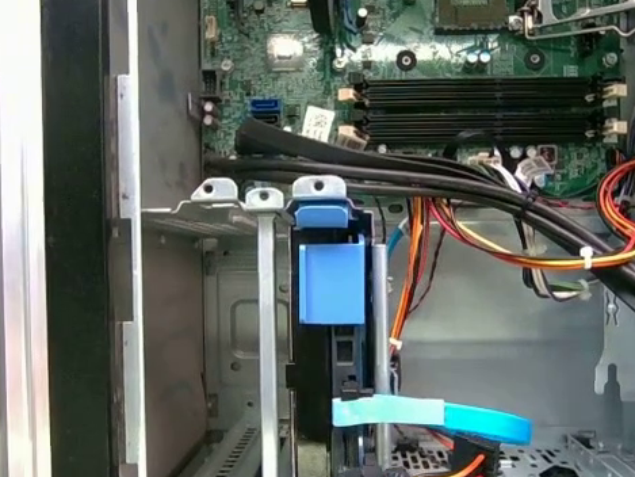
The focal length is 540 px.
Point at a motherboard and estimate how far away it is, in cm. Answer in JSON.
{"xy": [379, 49], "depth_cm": 31.2}
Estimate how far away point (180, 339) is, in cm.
27.8
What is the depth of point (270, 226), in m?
0.178
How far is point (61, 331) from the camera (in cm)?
16.0
